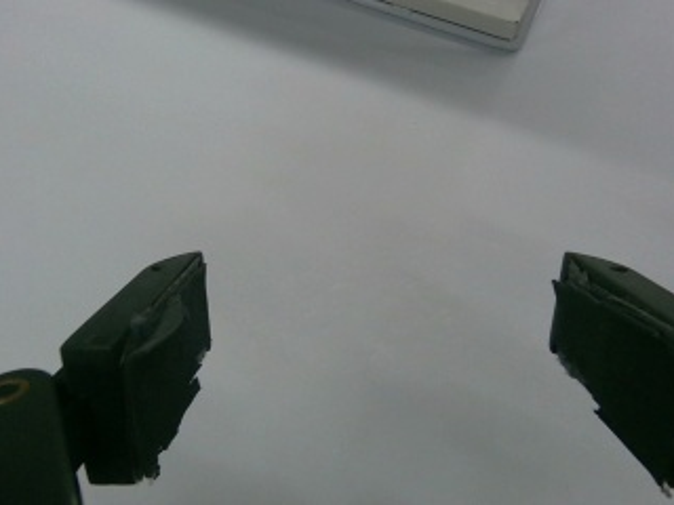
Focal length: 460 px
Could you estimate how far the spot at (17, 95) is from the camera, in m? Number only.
0.218
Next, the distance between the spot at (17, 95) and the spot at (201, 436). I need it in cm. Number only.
18.5
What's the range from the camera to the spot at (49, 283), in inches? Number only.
7.1
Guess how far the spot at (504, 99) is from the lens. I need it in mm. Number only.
204
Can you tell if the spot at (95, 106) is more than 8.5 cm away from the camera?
Yes
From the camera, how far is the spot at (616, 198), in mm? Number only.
183
